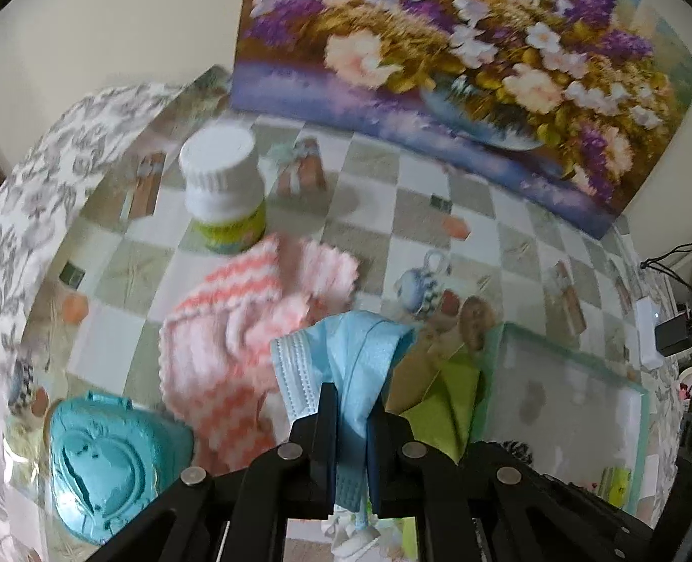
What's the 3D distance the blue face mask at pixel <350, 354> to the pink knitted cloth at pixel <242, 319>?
My estimate is 12.8 centimetres.
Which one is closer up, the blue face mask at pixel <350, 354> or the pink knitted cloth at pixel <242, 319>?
The blue face mask is closest.
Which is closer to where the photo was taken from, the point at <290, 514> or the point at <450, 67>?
It looks like the point at <290, 514> is nearer.
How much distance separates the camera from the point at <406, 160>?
Close to 34.8 centimetres.
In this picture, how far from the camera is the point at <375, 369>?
Approximately 10.1 centimetres.
